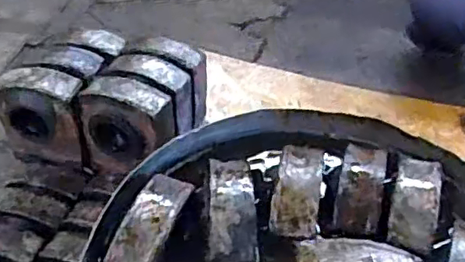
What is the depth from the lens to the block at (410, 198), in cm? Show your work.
Edge pixels: (422, 160), (409, 249)
Physical span across the view ≈ 12.2 cm
Span in pixels = √((422 - 409)² + (249 - 160)²) = 90 px
Focal length ≈ 580 px
Depth = focal length · physical span / span in pixels = 580 · 12.2 / 90 = 78.6 cm
